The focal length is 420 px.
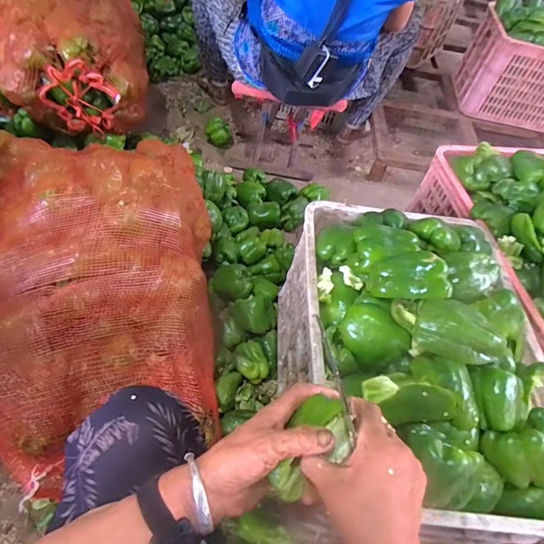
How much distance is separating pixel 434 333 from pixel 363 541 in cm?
26.8

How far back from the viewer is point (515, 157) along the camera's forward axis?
2.959ft

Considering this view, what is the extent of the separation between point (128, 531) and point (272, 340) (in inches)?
24.70

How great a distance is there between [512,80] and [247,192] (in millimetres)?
966

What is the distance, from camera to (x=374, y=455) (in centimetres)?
34.6

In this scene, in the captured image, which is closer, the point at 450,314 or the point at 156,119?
the point at 450,314

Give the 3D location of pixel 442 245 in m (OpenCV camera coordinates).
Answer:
(0.261, -0.042, 0.676)

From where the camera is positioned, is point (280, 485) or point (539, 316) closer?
point (280, 485)

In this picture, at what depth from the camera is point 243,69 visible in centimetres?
109.2

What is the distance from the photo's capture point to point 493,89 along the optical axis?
1.49m

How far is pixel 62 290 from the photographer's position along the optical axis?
69.3 cm

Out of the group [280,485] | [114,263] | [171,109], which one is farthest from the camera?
[171,109]

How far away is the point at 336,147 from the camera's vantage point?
155.7 cm

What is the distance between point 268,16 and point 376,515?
1005mm

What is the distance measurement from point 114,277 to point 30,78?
0.68 m

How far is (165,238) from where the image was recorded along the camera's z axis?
767mm

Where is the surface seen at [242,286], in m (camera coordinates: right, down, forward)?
(-0.070, 0.032, 0.957)

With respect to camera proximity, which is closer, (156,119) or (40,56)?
(40,56)

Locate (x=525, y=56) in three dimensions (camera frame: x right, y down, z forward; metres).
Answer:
(0.793, -0.684, 1.391)

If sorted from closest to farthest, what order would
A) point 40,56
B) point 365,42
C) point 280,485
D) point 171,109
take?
point 280,485 → point 40,56 → point 365,42 → point 171,109

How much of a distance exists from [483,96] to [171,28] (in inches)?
51.09

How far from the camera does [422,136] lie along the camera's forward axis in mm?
1661

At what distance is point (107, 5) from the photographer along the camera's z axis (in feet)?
3.62
